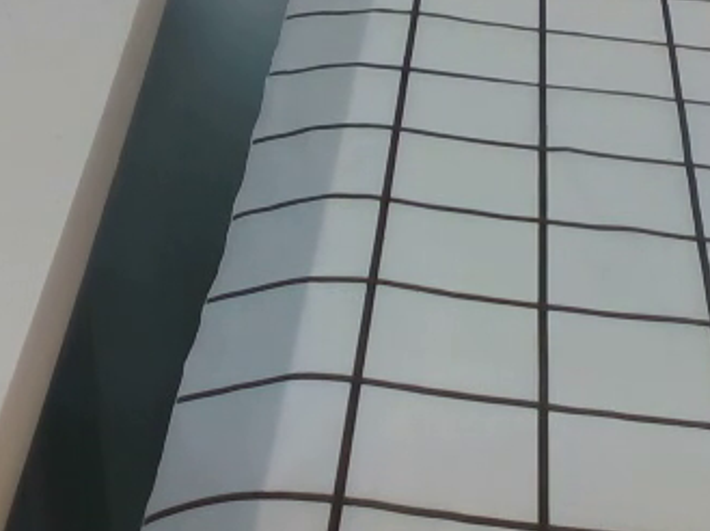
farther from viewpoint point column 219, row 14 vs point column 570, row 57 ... point column 219, row 14
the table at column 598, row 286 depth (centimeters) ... 43
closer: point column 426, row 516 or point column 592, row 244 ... point column 426, row 516
